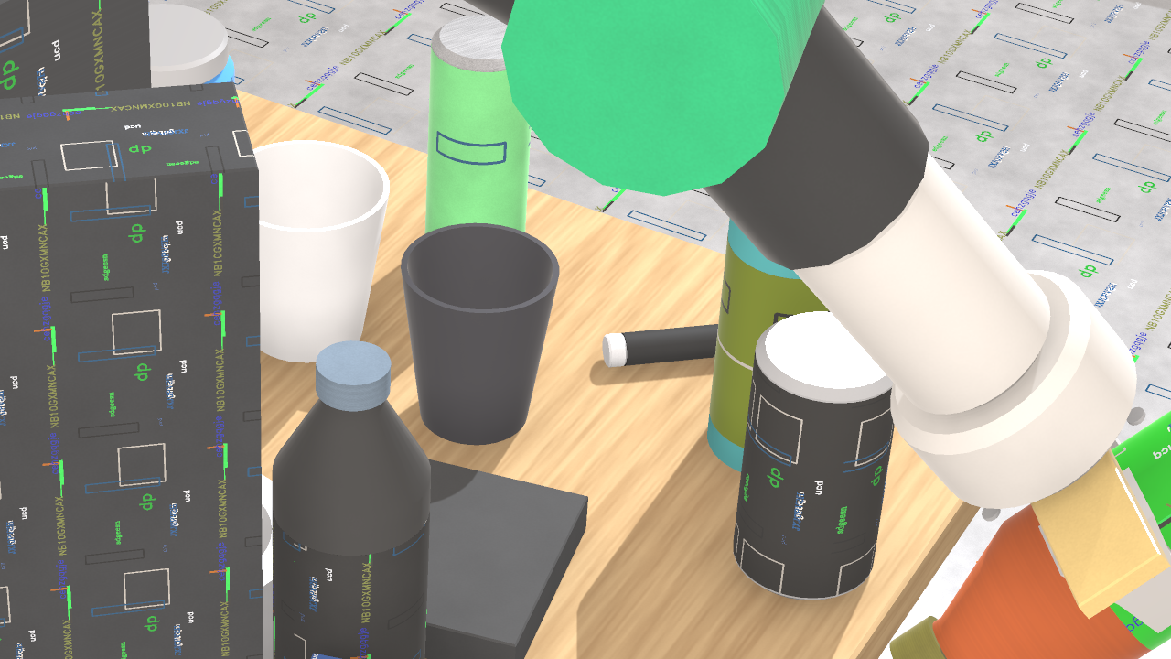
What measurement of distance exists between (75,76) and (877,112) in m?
0.638

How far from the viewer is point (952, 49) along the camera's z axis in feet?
10.428

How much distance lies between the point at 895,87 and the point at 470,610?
190.3cm

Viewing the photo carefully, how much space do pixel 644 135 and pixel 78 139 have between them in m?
0.405

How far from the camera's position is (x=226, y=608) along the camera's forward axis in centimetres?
110.9

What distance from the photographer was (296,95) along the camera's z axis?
3020 millimetres

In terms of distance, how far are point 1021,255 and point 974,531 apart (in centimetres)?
44.2

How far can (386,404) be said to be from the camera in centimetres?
116.9

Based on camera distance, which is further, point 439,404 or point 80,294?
point 439,404

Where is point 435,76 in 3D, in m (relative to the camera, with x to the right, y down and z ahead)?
(-0.076, -0.128, 1.467)

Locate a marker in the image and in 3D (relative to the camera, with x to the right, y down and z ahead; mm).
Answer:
[660, 345], at (38, 8, 1465)

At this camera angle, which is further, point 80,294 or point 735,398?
point 735,398

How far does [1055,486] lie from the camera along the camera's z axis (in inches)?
28.73

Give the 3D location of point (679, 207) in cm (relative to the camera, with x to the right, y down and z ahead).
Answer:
(9.4, -12.2, 288.9)

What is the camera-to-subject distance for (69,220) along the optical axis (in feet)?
3.250

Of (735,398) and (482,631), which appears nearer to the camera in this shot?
(482,631)

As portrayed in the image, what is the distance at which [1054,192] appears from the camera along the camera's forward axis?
295.2 cm

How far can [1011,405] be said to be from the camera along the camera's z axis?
0.719 m

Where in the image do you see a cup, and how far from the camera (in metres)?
(316, 262), 1.413 metres
